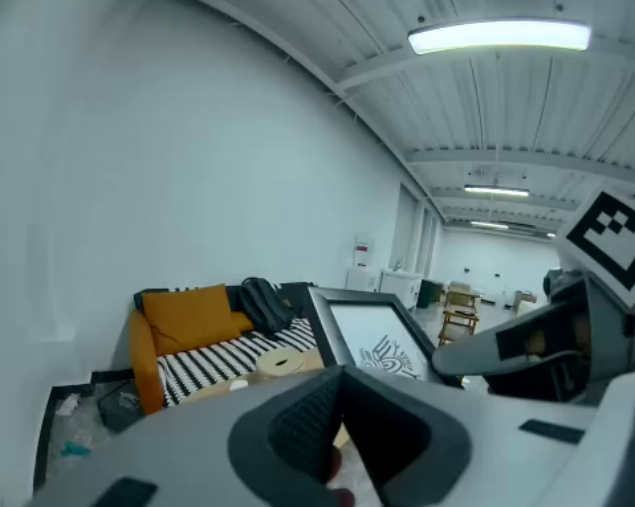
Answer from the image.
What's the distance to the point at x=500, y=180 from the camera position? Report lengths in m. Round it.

The depth is 2.9 m.

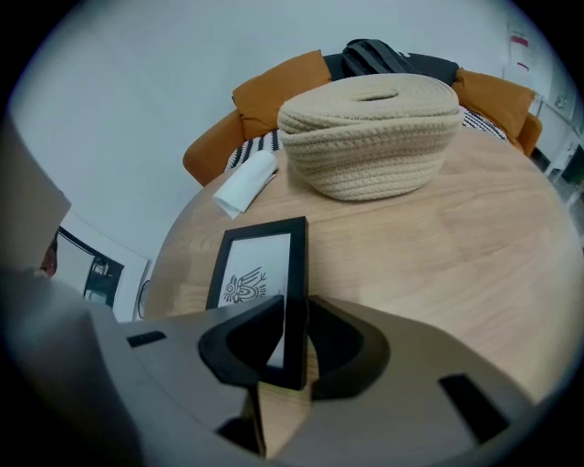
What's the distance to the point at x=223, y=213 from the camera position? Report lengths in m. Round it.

The depth is 0.2 m.

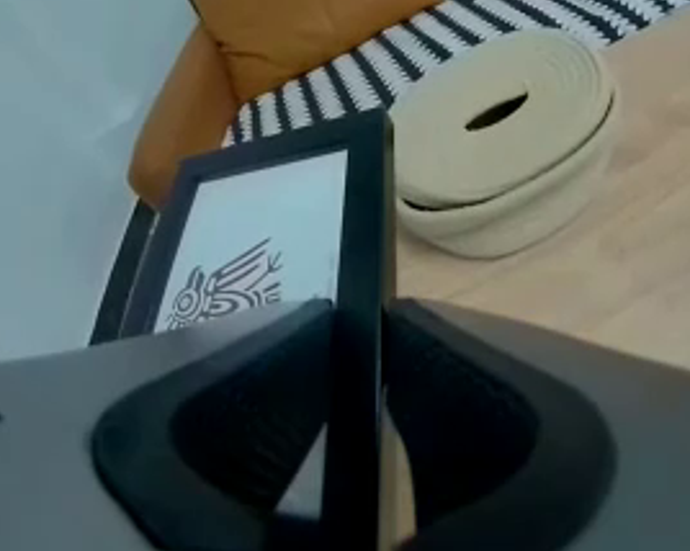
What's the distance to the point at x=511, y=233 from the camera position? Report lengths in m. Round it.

The depth is 0.3 m.

